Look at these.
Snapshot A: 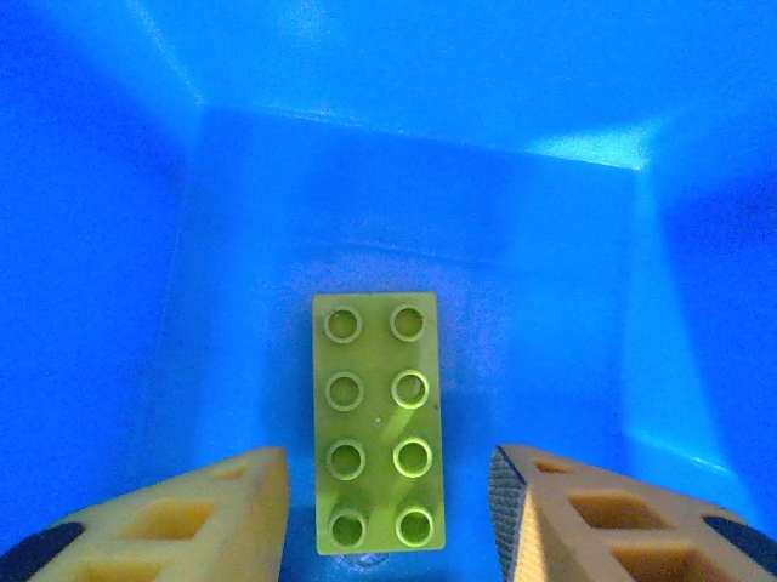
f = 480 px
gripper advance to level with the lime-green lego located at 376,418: 2.1 cm
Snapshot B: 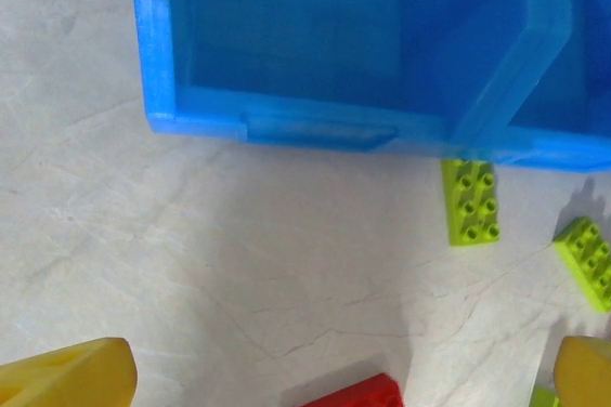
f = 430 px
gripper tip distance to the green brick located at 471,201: 19.8 cm
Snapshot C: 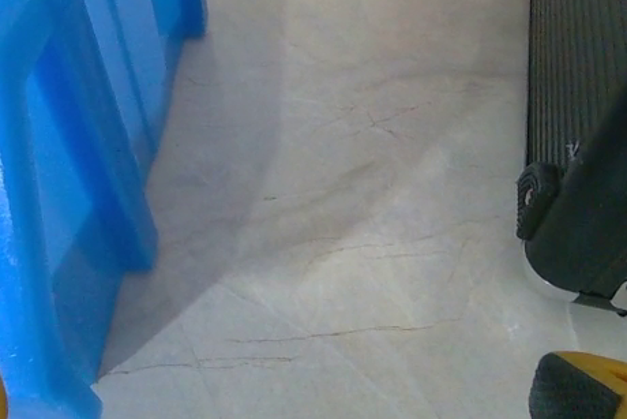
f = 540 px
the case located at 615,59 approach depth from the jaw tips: 6.2 cm
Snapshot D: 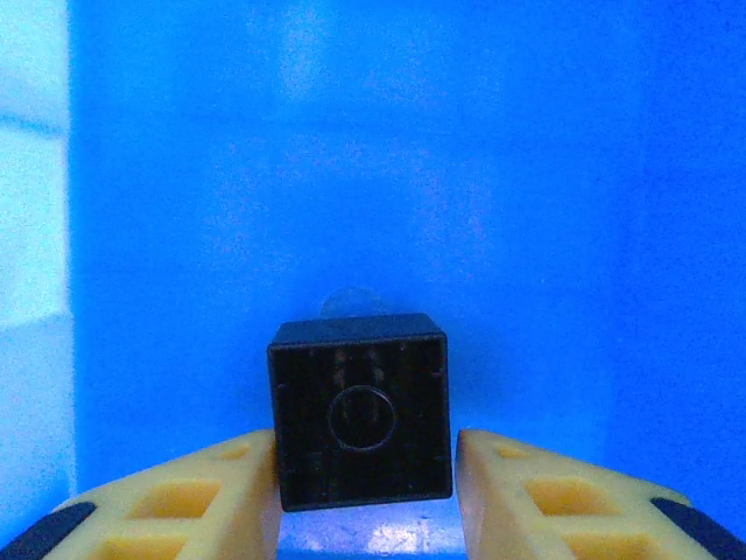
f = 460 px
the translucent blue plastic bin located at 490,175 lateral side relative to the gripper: Right
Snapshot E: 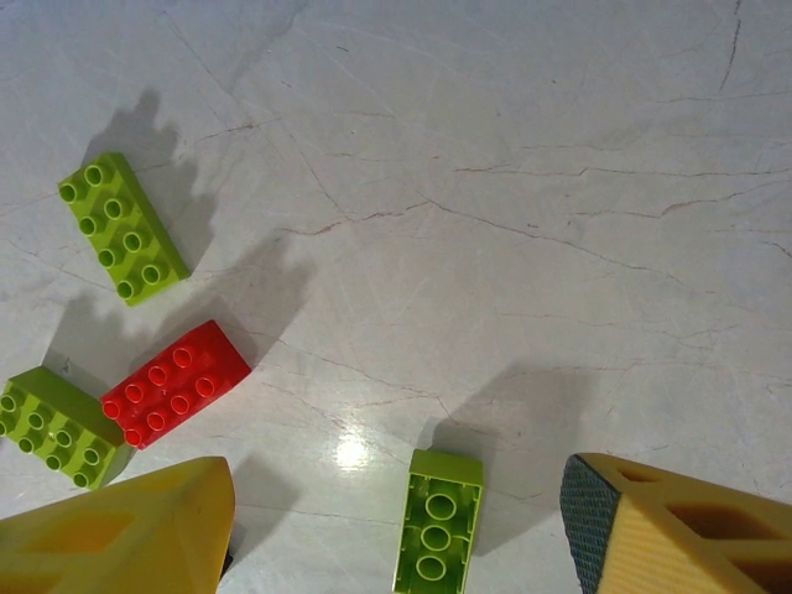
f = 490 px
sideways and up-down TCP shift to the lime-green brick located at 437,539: Right 1.9 cm, down 11.9 cm
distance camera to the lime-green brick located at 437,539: 21.5 cm
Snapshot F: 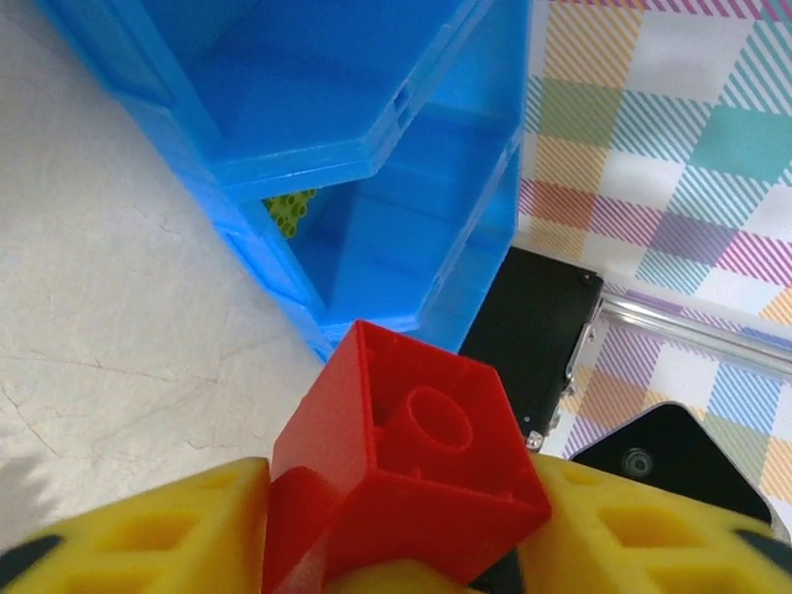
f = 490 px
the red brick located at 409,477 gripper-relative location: Right 0.2 cm, up 1.8 cm, back 1.6 cm
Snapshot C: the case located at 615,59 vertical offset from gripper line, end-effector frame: Up 4.2 cm
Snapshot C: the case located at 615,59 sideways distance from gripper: Right 8.5 cm
